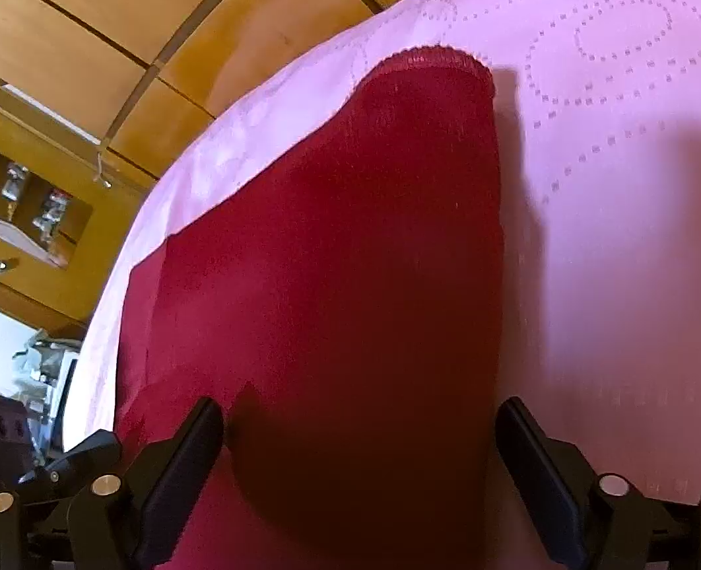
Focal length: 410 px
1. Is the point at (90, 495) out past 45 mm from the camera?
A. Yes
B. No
A
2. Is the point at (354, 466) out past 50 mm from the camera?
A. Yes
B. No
A
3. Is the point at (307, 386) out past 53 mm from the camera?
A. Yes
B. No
A
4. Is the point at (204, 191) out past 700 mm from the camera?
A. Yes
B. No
B
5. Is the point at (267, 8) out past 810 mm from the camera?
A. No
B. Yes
A
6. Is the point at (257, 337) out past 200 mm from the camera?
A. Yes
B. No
B
